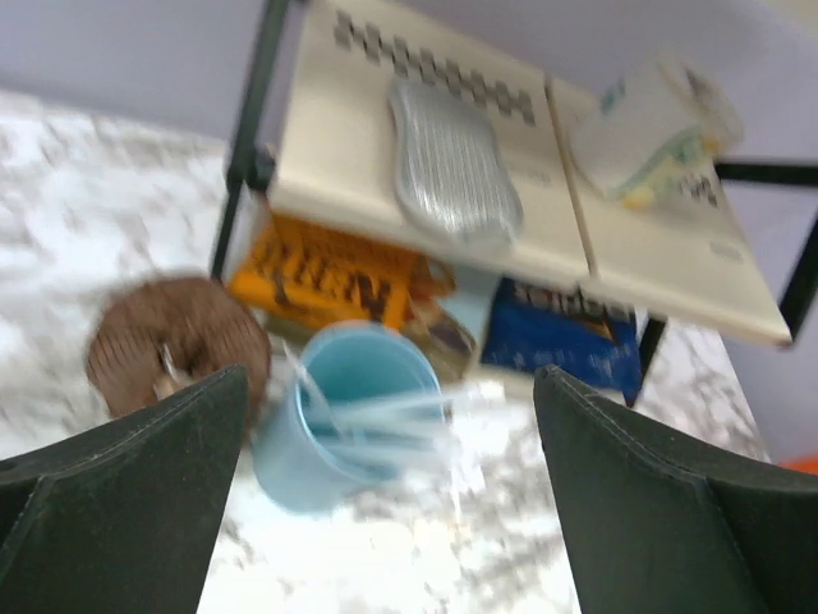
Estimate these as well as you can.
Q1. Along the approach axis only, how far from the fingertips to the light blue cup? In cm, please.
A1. 13.2cm

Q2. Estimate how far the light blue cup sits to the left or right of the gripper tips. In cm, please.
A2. Left by 3.3cm

